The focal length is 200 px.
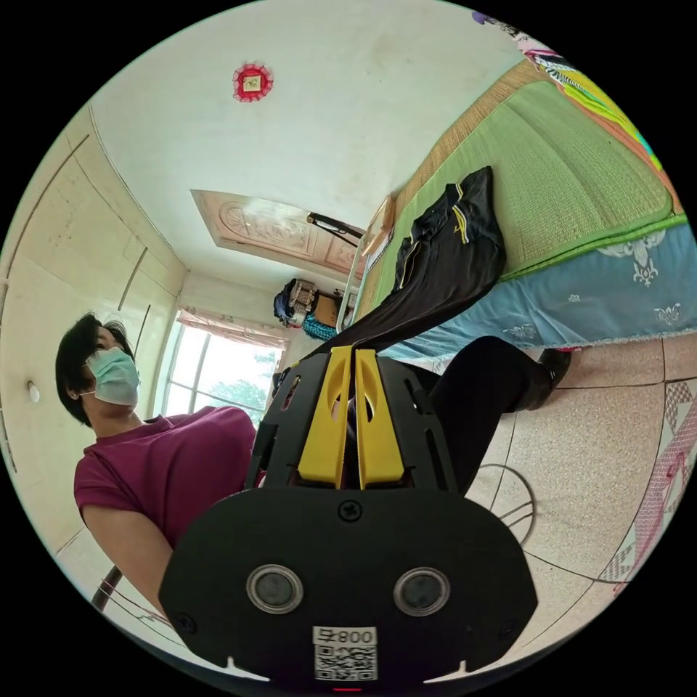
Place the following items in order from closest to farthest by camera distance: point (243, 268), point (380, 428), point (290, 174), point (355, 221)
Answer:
point (380, 428), point (290, 174), point (355, 221), point (243, 268)

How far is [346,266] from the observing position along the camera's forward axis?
96.67 inches

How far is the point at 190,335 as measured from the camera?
330.0cm

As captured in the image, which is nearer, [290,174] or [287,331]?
[290,174]

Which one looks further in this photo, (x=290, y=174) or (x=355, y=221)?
(x=355, y=221)

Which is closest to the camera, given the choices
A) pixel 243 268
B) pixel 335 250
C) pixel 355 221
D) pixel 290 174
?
pixel 290 174

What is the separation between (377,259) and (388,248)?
0.151 metres

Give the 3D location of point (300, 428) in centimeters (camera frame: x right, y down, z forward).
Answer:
(-1.9, 2.7, 7.2)

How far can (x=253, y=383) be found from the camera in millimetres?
3616

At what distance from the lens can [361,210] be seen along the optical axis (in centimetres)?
137.6

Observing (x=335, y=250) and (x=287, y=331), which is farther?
(x=287, y=331)

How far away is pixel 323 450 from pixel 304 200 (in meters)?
1.882

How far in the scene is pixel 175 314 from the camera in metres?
3.021

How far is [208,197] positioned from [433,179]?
2150 mm

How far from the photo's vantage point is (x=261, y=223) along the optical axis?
1856mm

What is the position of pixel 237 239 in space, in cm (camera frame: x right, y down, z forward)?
(-153.6, -152.6, 223.4)

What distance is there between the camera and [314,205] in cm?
142.2

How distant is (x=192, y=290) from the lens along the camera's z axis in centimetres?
310.6

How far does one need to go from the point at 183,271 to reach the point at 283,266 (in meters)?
2.347

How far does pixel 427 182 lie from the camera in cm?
74.8

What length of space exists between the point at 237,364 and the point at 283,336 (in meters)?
1.102

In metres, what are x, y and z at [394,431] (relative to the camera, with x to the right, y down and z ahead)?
(0.016, 0.029, 0.072)

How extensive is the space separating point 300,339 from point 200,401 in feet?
8.002
